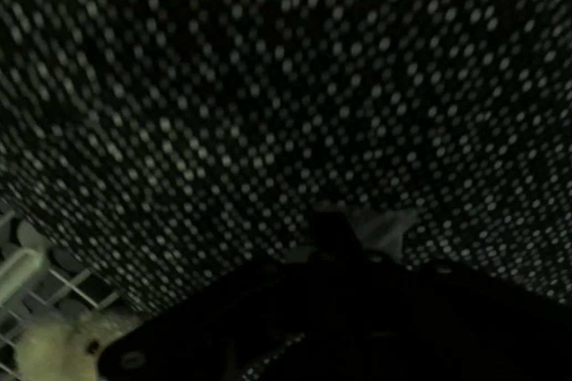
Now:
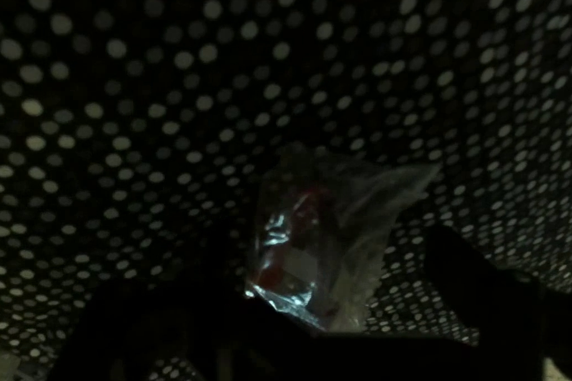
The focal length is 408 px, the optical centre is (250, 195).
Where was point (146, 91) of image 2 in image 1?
[241, 179]
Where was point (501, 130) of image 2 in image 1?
[465, 183]
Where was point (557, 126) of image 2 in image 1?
[514, 177]
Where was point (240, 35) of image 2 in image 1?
[285, 149]
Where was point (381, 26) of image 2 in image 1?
[362, 136]
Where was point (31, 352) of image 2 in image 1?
hidden
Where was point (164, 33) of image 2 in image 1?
[248, 152]
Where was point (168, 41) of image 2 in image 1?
[251, 156]
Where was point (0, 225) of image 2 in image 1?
[168, 251]
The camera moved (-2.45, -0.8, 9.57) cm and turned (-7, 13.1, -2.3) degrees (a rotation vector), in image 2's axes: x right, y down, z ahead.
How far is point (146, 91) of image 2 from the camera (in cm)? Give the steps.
Match in image 1: (241, 179)
Lens distortion: small
Without the rotation = (241, 179) rotated by (7, -13.1, 2.3) degrees = (146, 125)
Shift in y = 125 - 91 = 34 px
Pixels from centre = 125 - 195 = -70 px
Depth = (focal length · move down - pixels from centre · move ahead) / shift = (408 · (-0.8) - (-70) · 9.57) / 34 = (-326.4 - (-669.9)) / 34 = 343.5 / 34 = 10.1 cm
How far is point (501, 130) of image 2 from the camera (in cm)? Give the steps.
Match in image 1: (465, 183)
Lens distortion: small
Without the rotation = (465, 183) rotated by (7, -13.1, 2.3) degrees = (360, 142)
Shift in x = 360 - 501 = -141 px
Pixels from centre = 360 - 250 = 110 px
Depth = (focal length · move right - pixels from centre · move ahead) / shift = (408 · (-2.45) - 110 · 9.57) / (-141) = (-999.6 - 1052.7) / (-141) = -2052.3 / (-141) = 14.6 cm
